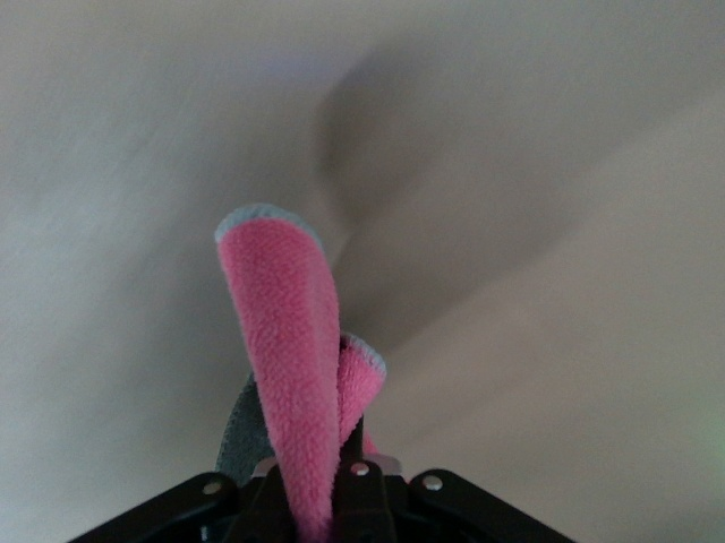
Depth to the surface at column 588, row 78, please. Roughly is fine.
152 millimetres
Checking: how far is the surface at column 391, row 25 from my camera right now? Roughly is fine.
140 millimetres
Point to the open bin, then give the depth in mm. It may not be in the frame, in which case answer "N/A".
N/A
